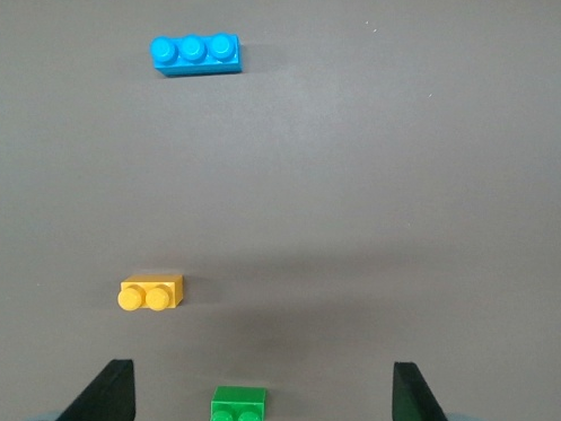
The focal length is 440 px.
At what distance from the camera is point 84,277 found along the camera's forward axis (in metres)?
0.55

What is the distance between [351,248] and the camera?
1.768ft

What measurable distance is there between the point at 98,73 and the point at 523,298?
0.59 meters

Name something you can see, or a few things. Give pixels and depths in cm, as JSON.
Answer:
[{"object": "green two-stud brick", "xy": [238, 409], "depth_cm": 51.8}, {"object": "yellow block", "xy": [150, 292], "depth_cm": 49.1}, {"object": "blue three-stud brick", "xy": [196, 52], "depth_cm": 46.7}]

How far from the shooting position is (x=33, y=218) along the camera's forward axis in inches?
21.42

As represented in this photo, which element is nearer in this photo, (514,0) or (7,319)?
(514,0)

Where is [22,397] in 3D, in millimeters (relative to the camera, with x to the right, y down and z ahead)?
(-330, 240, 567)

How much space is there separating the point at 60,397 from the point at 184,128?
1.245 ft

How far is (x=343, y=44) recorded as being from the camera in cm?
51.5

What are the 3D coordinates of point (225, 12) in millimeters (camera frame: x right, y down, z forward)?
(-65, -233, 514)

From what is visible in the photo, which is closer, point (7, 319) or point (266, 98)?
point (266, 98)

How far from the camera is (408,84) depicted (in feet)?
1.70

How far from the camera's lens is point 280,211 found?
0.54 metres

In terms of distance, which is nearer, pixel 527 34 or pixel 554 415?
pixel 527 34

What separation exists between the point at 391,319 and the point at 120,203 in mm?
366

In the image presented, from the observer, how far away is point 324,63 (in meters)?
0.52

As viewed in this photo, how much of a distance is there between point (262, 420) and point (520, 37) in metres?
0.55

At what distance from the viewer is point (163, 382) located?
22.11 inches
